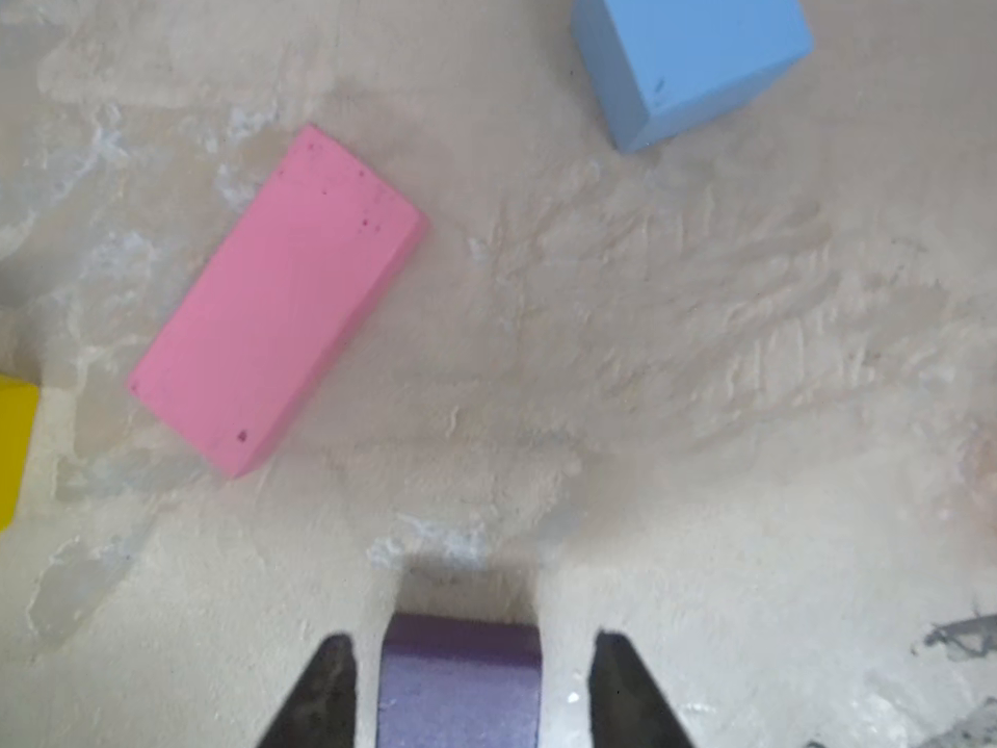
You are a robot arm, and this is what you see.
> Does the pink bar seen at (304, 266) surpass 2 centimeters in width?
Yes.
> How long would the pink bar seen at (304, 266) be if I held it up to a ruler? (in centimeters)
6.0 centimeters.
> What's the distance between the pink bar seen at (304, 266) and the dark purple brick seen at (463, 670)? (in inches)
3.0 inches.
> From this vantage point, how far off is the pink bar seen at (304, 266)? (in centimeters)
13.7 centimeters.
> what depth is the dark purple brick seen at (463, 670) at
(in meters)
0.131 meters.
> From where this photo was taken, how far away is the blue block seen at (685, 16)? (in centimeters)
12.1 centimeters.
